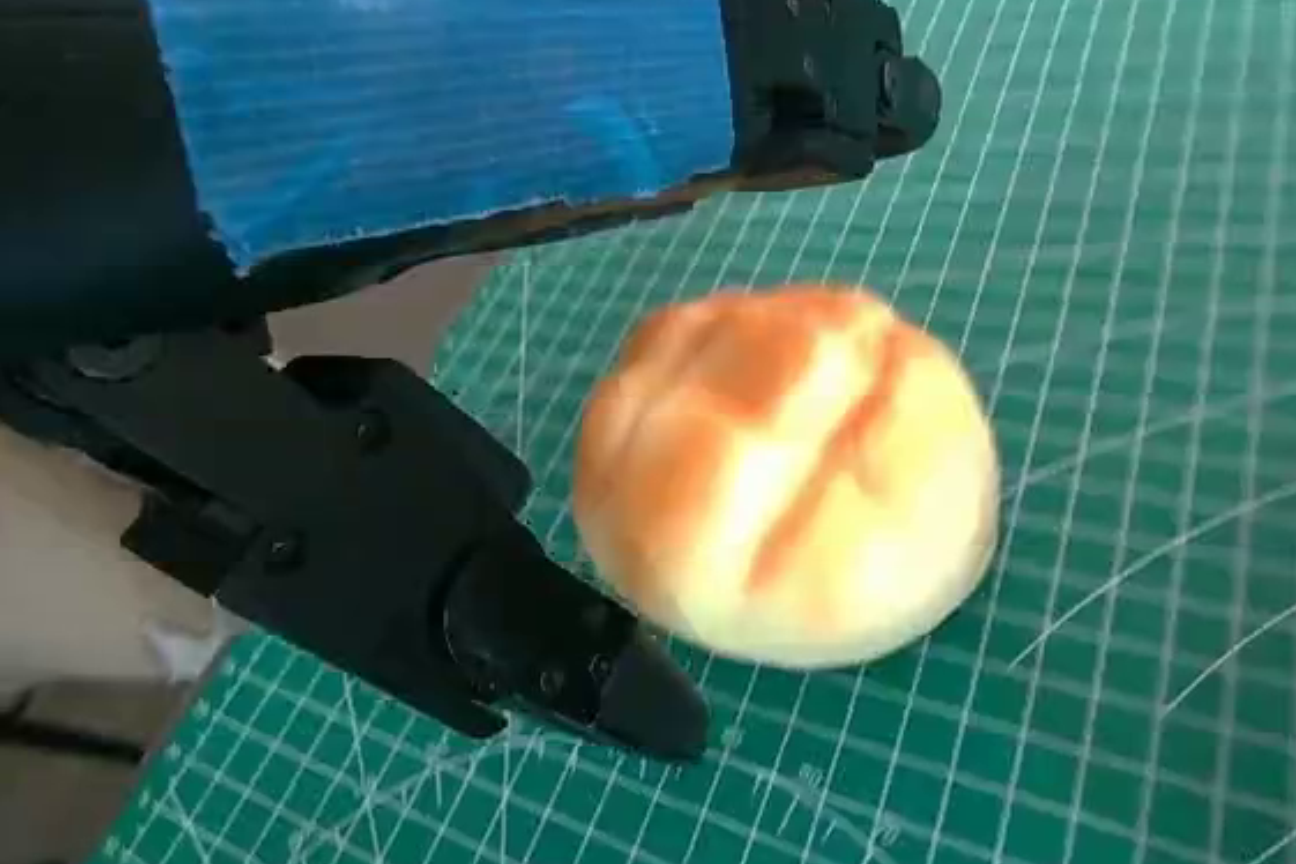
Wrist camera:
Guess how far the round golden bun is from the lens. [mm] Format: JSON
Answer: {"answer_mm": 146}
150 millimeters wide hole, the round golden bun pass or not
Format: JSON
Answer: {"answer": true}
